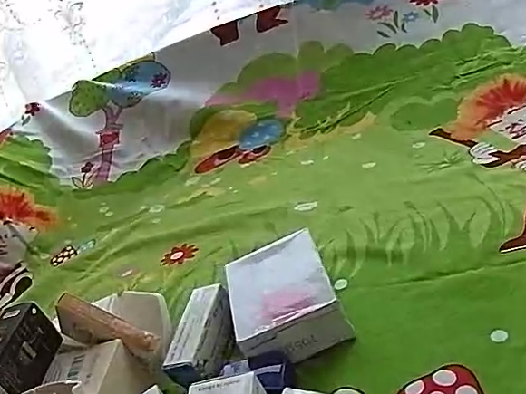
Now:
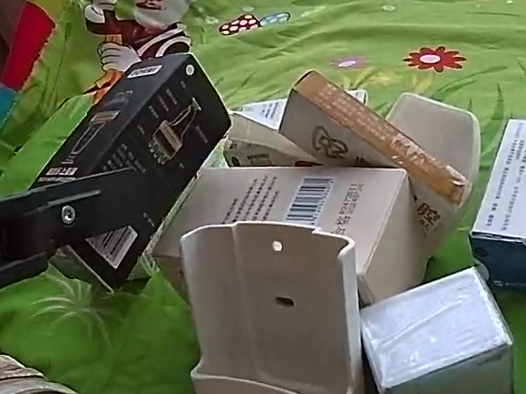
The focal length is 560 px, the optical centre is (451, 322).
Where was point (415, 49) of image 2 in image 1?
[168, 250]
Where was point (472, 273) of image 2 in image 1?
[156, 388]
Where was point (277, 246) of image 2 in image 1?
out of view
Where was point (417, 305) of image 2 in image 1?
out of view
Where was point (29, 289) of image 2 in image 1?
out of view
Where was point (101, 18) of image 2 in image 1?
out of view
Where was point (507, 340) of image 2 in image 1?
out of view
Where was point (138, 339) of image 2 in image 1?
out of view
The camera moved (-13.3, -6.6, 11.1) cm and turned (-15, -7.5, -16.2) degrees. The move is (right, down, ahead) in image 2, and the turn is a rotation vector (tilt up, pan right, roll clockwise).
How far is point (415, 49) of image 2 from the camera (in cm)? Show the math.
Match in image 1: (168, 250)
Lens distortion: too large to triangulate
Estimated depth ≈ 34.8 cm
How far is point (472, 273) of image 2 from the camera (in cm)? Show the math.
Match in image 1: (156, 388)
Lens distortion: too large to triangulate
Estimated depth ≈ 19.0 cm
